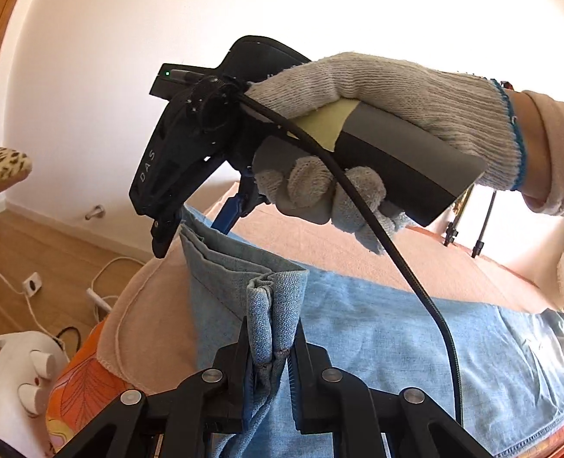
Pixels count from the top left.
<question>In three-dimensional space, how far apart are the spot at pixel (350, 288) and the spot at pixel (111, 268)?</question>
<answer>71.1 centimetres</answer>
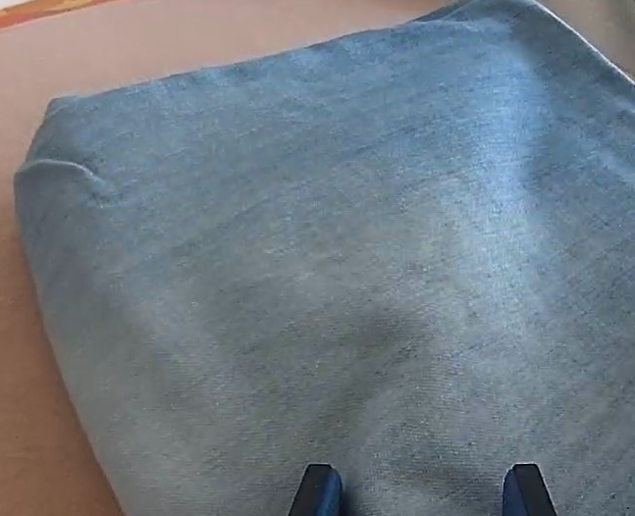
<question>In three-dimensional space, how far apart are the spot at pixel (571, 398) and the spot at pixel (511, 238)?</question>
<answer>5.5 centimetres</answer>
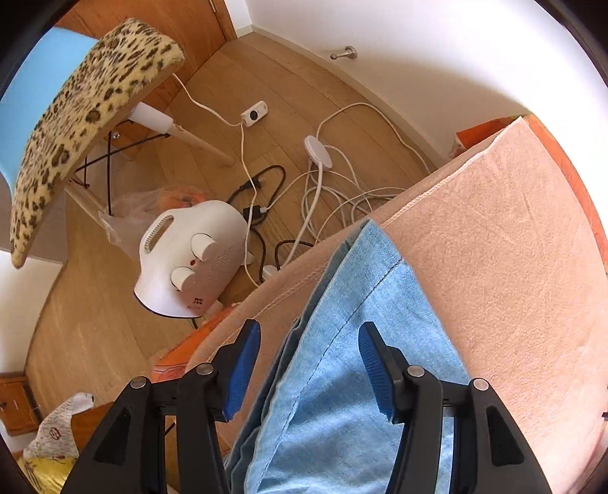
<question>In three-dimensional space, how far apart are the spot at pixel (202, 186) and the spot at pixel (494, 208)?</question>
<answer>63.2 centimetres</answer>
